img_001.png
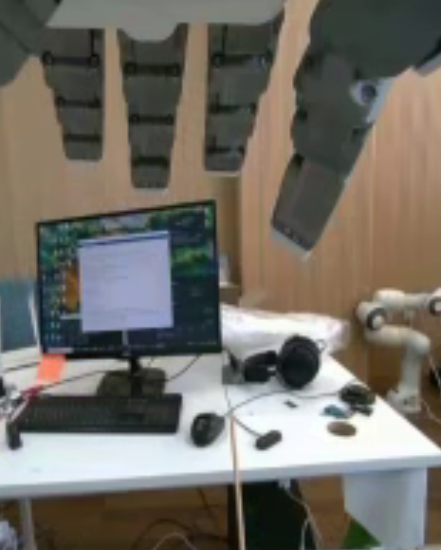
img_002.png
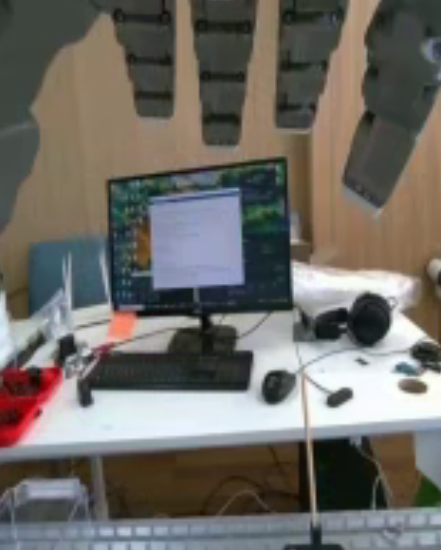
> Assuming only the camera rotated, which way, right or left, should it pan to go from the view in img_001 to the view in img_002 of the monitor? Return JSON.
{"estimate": "left"}
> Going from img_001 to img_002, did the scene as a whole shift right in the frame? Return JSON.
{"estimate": "yes"}
